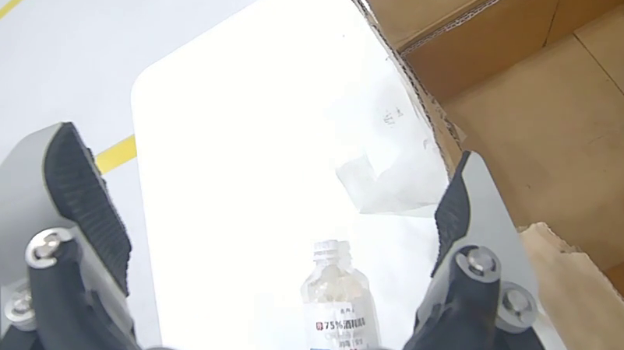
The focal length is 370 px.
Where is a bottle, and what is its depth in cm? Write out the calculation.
Position in the image: (338, 308)
Edges: (303, 308), (371, 298)
Apparent span = √((371 − 303)² + (308 − 298)²) = 69 px
Actual span ≈ 8.2 cm
Depth = focal length × actual span / apparent span = 370 × 8.2 / 69 = 44.0 cm
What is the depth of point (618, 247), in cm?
32.5
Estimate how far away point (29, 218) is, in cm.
8.2
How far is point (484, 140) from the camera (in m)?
0.401
